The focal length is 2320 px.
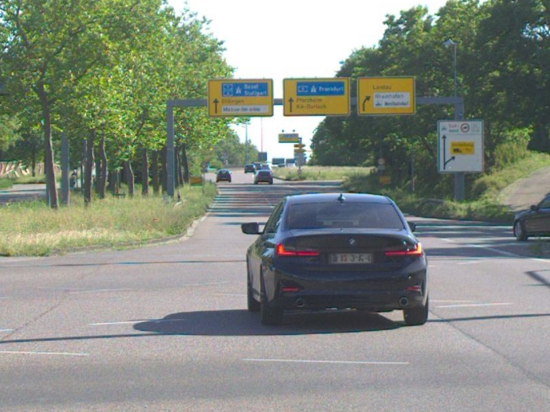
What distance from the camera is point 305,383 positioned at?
18.2 metres

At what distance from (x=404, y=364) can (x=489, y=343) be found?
109 inches

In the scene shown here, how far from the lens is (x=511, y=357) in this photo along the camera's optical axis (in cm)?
2078

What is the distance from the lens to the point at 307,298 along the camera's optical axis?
24.3 metres

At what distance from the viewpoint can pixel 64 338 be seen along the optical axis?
2309 cm

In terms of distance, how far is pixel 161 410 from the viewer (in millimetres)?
15972

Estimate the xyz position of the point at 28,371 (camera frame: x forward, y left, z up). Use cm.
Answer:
(1898, 202, -135)

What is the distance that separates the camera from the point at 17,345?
72.4 feet

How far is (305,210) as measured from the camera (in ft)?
83.7

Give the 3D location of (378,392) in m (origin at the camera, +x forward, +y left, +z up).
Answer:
(17.32, -0.77, -1.38)

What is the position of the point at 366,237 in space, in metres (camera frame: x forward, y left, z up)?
(24.05, -0.95, -0.33)

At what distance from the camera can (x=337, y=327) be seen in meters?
25.1

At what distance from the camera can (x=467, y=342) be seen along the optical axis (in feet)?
74.3
